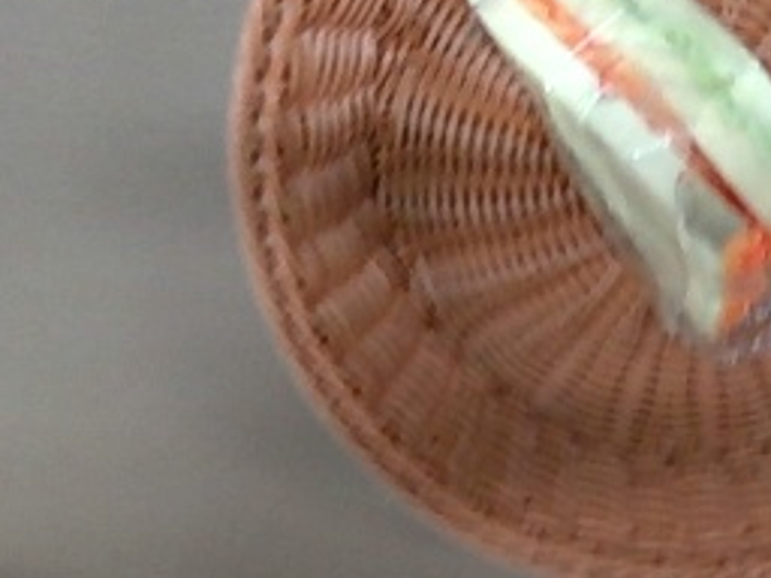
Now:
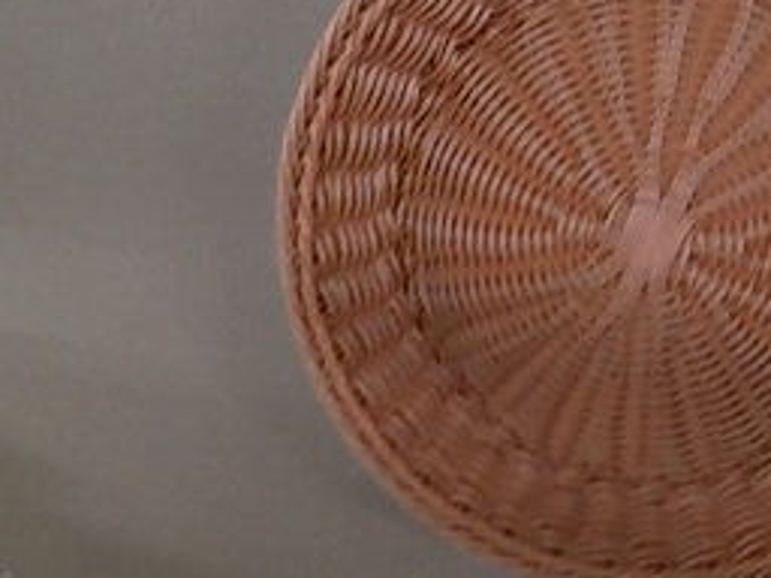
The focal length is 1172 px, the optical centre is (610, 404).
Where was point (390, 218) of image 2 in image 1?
[371, 208]
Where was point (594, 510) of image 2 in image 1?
[685, 498]
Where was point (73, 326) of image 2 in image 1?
[14, 409]
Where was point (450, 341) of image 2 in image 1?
[472, 339]
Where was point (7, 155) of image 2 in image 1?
out of view
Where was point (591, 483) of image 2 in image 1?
[672, 465]
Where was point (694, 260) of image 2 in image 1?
hidden
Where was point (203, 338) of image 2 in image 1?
[174, 391]
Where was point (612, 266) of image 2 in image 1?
hidden
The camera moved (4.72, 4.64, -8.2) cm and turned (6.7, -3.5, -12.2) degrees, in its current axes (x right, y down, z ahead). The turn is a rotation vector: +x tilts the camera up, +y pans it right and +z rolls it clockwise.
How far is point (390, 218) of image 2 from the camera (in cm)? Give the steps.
Same point in image 1: (371, 208)
Lens distortion: small
With the camera's turn undone = (371, 208) rotated by (-6.7, 3.5, 12.2) degrees = (478, 310)
Disparity in y = 310 − 218 = 92 px
Pixels from centre = 310 − 404 = -94 px
Depth = (focal length × move down − pixels from centre × move ahead) ÷ disparity = (1172 × 4.64 − (-94) × (-8.2)) ÷ 92 = (5438.08 − 770.8) ÷ 92 = 4667.28 ÷ 92 = 50.7 cm
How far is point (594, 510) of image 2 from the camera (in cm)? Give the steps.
Same point in image 1: (685, 498)
Lens distortion: small
With the camera's turn undone = (685, 498) rotated by (-6.7, 3.5, 12.2) degrees = (722, 660)
Disparity in y = 660 − 510 = 150 px
Pixels from centre = 660 − 404 = 256 px
Depth = (focal length × move down − pixels from centre × move ahead) ÷ disparity = (1172 × 4.64 − 256 × (-8.2)) ÷ 150 = (5438.08 − (-2099.2)) ÷ 150 = 7537.28 ÷ 150 = 50.2 cm
